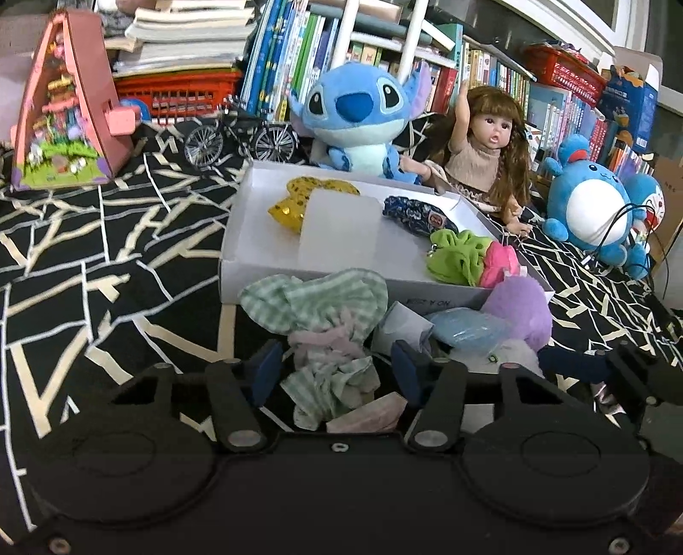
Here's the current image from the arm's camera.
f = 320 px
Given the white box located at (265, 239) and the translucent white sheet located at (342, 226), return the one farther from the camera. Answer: Probably the white box.
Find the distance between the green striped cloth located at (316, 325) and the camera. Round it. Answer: The camera is 16 centimeters from the green striped cloth located at (316, 325).
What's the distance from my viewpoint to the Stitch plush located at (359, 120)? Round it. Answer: That's 38 centimeters.
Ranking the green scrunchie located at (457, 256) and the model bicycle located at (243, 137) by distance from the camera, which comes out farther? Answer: The model bicycle is further.
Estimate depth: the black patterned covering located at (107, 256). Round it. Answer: About 22 centimeters from the camera.
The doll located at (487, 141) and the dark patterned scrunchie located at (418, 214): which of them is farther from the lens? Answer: The doll.
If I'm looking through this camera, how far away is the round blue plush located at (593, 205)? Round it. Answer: 46 centimeters from the camera.
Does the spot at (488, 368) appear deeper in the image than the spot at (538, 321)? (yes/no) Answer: no
